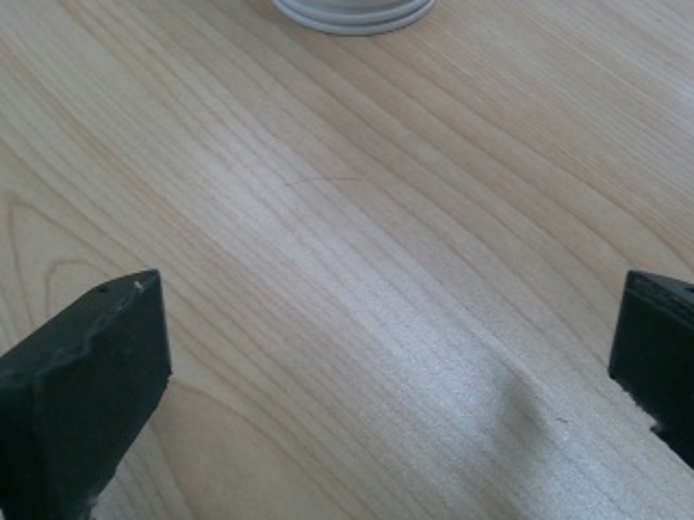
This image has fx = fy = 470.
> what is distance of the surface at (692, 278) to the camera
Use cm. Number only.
14
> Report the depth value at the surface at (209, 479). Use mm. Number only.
111
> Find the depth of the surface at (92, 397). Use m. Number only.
0.07
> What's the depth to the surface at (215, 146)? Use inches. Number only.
6
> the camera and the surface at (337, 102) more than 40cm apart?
no
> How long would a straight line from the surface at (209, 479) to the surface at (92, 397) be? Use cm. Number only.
6
